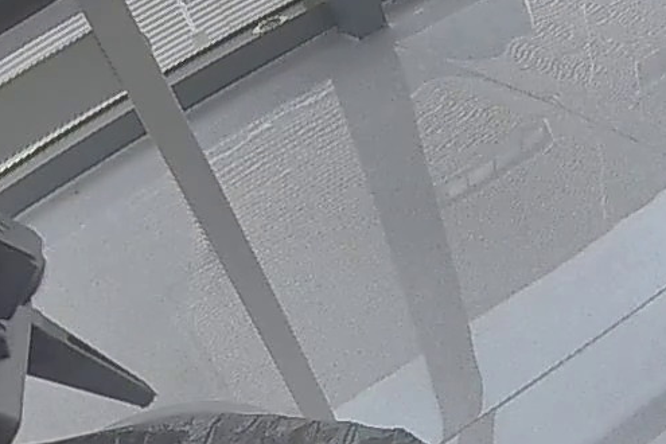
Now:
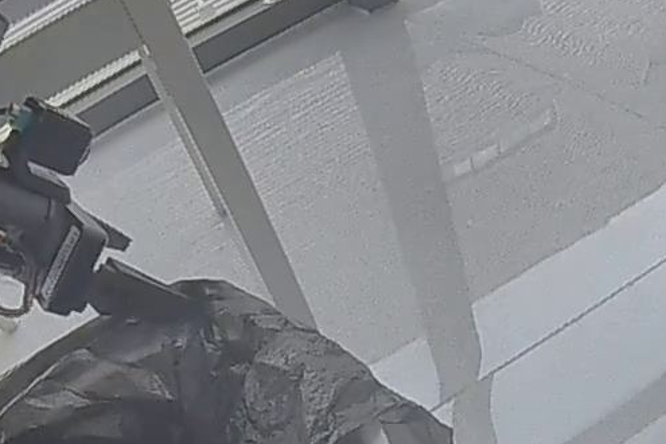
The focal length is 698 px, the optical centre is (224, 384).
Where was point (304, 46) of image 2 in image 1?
[294, 75]
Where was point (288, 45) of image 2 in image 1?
[278, 74]
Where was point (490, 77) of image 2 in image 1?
[481, 101]
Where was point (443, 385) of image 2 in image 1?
[444, 422]
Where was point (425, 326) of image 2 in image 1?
[423, 354]
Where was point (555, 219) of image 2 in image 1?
[550, 246]
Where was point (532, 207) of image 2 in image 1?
[526, 234]
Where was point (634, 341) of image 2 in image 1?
[634, 370]
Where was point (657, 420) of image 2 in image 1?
out of view
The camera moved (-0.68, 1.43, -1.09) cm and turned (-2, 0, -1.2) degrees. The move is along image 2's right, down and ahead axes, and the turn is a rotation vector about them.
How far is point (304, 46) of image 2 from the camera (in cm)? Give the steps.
Same point in image 1: (294, 75)
Lens distortion: too large to triangulate
Depth by eye ≈ 116.0 cm
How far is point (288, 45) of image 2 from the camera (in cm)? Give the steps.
Same point in image 1: (278, 74)
Lens distortion: too large to triangulate
Depth by eye ≈ 118.7 cm
